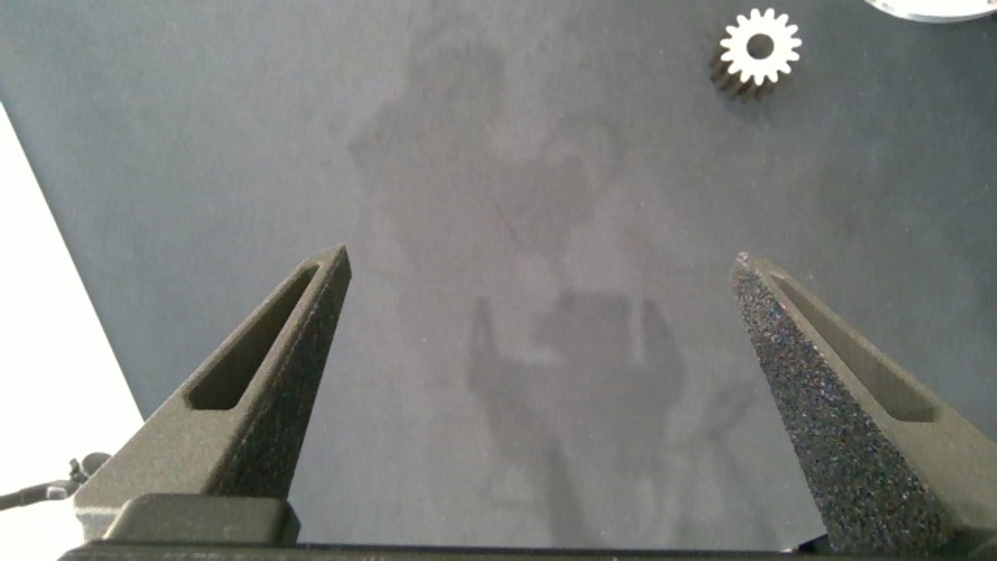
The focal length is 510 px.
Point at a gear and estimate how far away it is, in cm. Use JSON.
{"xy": [756, 52], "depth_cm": 28.8}
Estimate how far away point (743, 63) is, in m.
0.28
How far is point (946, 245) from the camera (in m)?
0.29
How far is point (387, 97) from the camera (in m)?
0.33
